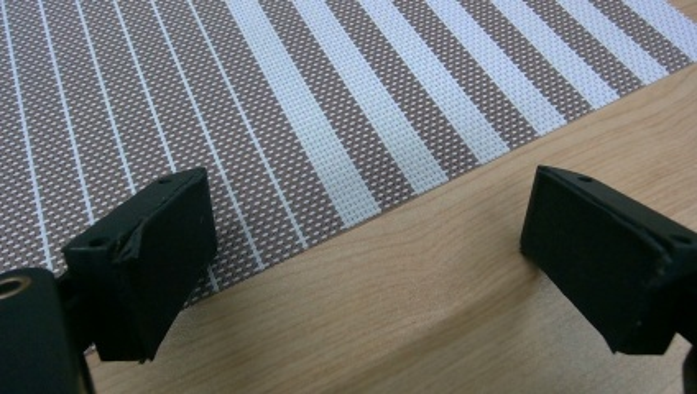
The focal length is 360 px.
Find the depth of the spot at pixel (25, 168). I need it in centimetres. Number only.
10.7
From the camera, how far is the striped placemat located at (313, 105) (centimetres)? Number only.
11.7
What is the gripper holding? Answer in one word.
Nothing
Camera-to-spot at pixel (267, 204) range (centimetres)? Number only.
10.3
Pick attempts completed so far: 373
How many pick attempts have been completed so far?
373 pick attempts
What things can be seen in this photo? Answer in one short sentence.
A striped woven mat, a wood-grain surface and two black gripper fingers are in view.
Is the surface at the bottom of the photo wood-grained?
Yes, it has a wood grain.
